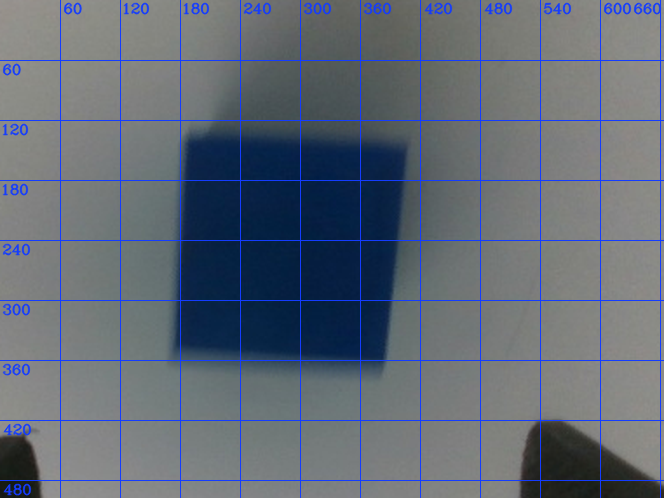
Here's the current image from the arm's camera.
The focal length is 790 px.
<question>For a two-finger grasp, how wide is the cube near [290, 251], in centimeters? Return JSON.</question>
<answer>{"estimate_cm": 4.8}</answer>
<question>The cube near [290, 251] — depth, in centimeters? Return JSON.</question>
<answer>{"estimate_cm": 17.1}</answer>
